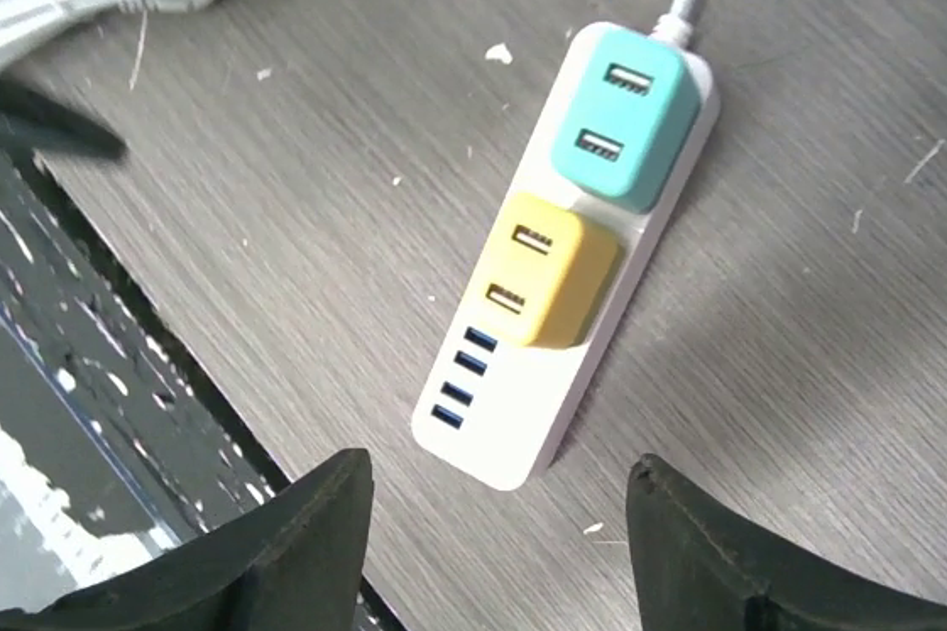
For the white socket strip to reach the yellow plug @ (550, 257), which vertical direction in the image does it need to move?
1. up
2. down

1.

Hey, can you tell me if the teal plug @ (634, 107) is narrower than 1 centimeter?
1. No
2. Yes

1.

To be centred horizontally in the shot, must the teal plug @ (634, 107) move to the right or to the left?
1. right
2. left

2.

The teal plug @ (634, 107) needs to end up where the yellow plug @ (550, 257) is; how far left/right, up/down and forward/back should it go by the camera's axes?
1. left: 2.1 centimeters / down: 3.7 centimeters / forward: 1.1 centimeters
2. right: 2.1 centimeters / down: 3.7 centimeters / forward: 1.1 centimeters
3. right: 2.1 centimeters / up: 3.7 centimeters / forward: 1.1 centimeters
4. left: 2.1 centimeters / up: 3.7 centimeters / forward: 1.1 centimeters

1.

